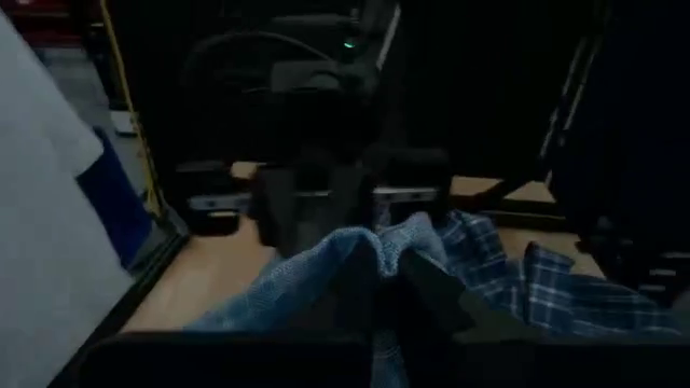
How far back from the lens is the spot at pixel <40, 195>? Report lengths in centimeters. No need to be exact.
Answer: About 39 centimeters.
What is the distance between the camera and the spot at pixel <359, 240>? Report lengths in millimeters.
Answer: 103 millimeters, roughly.
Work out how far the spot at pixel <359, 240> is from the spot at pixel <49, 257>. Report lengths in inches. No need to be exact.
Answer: Just about 19 inches.
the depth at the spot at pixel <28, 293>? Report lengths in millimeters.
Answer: Estimated at 395 millimeters.
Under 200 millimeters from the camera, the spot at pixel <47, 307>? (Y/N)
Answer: N.
